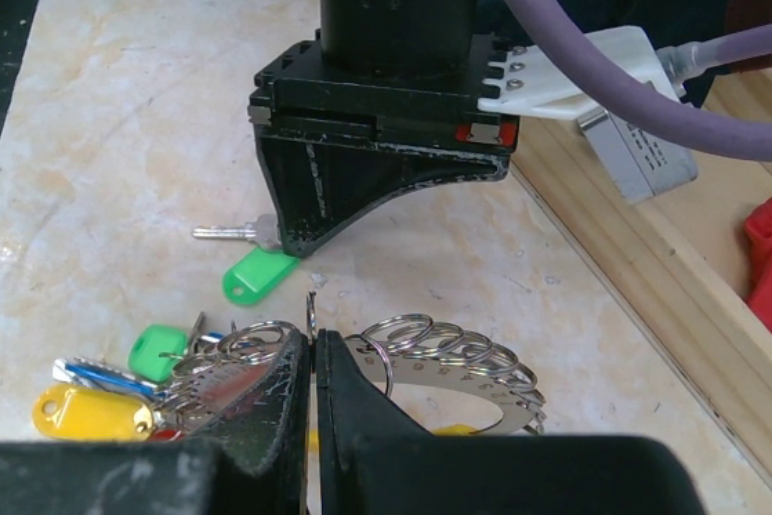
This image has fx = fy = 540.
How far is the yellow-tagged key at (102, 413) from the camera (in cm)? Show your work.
True size ≈ 4.8 cm
Endpoints: (33, 409), (152, 417)
Apparent size = √((152 − 33)² + (417 − 409)²) = 119 px
Depth = focal length × true size ÷ apparent size = 540 × 4.8 ÷ 119 = 21.8 cm
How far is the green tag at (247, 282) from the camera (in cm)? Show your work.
True size ≈ 3.5 cm
Endpoints: (229, 300), (280, 251)
Apparent size = √((280 − 229)² + (300 − 251)²) = 71 px
Depth = focal length × true size ÷ apparent size = 540 × 3.5 ÷ 71 = 26.6 cm
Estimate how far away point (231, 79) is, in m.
0.33
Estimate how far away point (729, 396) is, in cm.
29.7
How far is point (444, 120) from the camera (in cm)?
18.1
